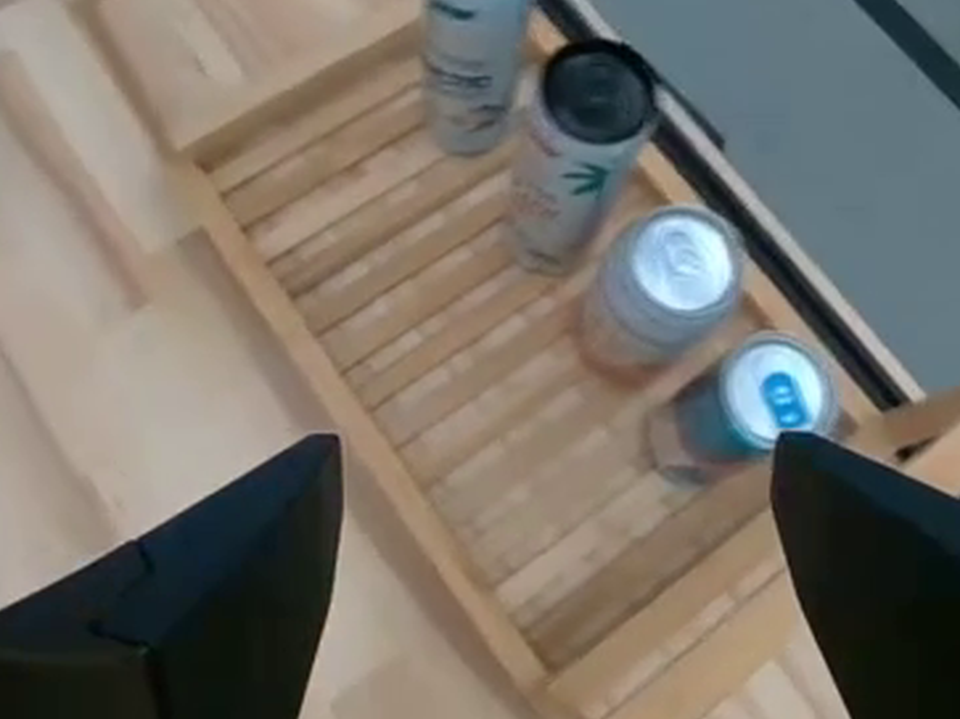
Query: Is the gripper opening of 4 cm too narrow to fit around the silver can @ <667, 284>?
Result: Yes.
Query: To reach the silver can @ <667, 284>, which vertical direction in the picture must the blue-bodied can @ <762, 395> travel?
Result: Up.
Query: Does the blue-bodied can @ <762, 395> measure over 2 cm across?
Result: Yes.
